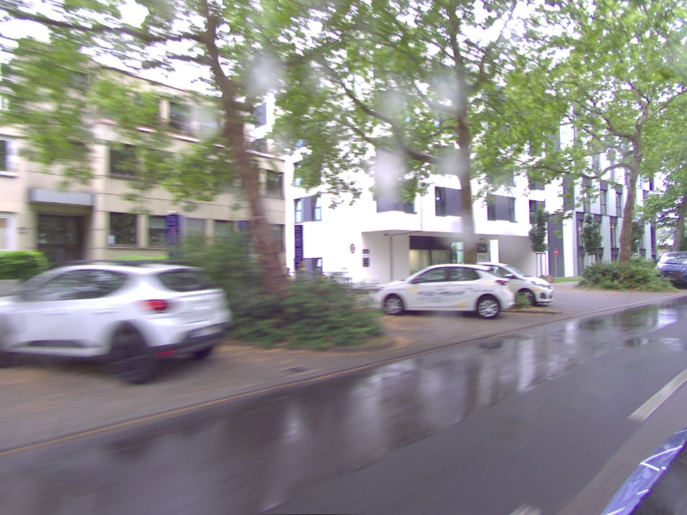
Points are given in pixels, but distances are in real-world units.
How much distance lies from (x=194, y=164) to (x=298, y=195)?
22.4m

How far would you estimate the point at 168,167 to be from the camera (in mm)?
13033

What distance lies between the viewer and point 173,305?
550 centimetres

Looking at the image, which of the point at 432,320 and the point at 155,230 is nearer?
the point at 432,320

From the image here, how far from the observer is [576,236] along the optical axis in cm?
4441

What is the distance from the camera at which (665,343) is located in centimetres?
824

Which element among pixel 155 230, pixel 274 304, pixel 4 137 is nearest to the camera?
pixel 274 304

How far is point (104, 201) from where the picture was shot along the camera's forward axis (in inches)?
651

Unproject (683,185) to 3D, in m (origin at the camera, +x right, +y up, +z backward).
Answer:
(24.19, 4.96, -32.26)

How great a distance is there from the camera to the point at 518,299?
13.6 meters

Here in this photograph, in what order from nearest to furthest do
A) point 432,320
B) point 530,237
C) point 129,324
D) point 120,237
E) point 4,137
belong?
point 129,324
point 432,320
point 4,137
point 120,237
point 530,237

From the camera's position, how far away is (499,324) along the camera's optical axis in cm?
1077

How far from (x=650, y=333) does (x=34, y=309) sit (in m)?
11.6

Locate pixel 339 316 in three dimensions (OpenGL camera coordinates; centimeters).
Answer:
(-8, -100, -760)

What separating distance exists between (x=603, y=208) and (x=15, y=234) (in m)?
52.6

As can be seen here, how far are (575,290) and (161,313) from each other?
21707mm

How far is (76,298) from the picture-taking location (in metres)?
5.71

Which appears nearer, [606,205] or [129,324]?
[129,324]

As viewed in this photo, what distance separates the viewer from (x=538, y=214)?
118ft

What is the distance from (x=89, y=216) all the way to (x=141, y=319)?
564 inches

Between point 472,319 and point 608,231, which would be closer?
point 472,319

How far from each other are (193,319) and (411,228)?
2528 centimetres

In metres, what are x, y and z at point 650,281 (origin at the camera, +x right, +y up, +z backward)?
(15.60, -1.19, -23.00)
